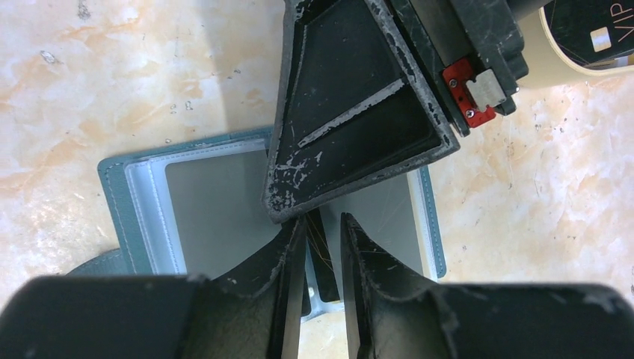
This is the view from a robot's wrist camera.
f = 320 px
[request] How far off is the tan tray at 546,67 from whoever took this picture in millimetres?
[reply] roughly 166 mm
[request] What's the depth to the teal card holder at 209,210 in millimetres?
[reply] roughly 146 mm
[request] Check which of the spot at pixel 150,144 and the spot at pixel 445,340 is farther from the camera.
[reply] the spot at pixel 150,144
